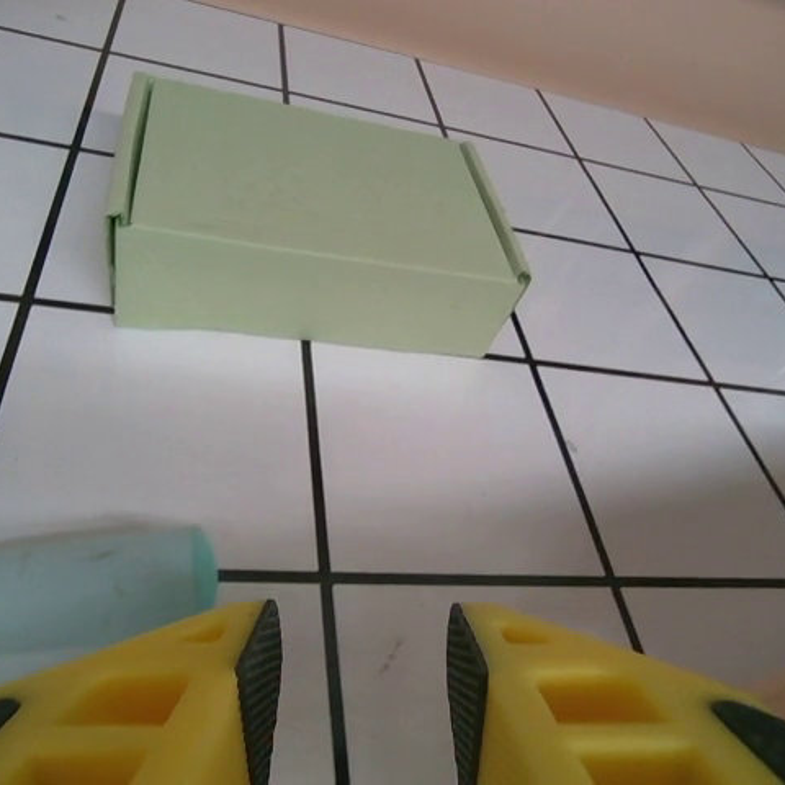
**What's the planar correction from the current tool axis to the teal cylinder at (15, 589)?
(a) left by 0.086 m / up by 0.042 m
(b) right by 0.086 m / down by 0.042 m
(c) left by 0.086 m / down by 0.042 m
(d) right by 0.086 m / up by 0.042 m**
c

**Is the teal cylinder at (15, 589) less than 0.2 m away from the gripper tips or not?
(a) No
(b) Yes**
b

